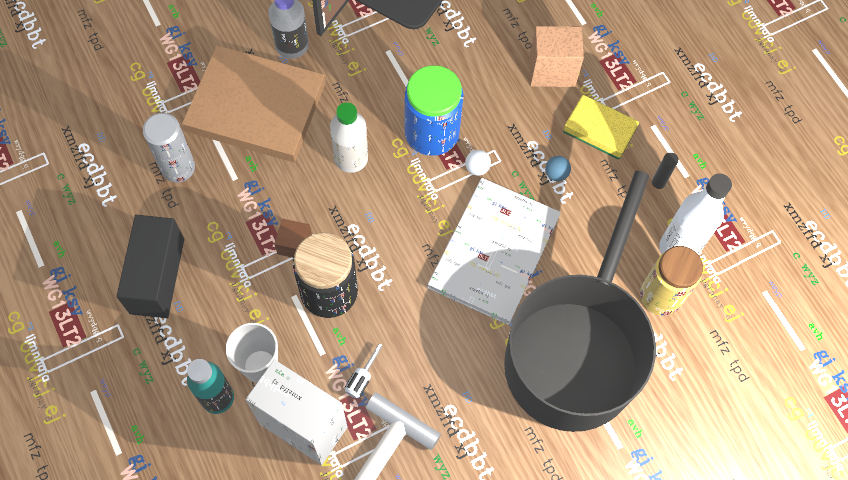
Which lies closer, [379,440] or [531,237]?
[379,440]

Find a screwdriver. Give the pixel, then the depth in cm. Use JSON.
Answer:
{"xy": [361, 377], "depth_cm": 151.5}

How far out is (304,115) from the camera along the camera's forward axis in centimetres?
167.0

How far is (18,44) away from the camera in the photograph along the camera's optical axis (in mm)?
1740

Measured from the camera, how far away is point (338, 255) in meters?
1.46

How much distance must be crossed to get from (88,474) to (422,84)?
2.396 feet

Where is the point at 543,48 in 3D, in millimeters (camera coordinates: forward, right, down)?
(1652, 186, -298)

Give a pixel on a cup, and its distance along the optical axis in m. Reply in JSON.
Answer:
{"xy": [252, 349], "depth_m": 1.537}

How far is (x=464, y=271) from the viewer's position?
1587mm

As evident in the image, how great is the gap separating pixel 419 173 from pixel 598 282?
0.35 m

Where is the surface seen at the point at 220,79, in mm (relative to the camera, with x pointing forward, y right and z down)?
(1691, -324, -256)

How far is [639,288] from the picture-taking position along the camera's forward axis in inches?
63.03

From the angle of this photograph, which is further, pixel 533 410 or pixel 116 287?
pixel 116 287

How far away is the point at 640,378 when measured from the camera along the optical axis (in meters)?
1.50

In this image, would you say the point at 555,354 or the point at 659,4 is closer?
the point at 555,354

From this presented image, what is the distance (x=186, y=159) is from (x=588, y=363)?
0.67 m

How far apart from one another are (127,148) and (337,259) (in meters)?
0.44

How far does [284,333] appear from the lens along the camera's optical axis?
5.131 ft

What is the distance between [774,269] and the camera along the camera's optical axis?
1617 millimetres
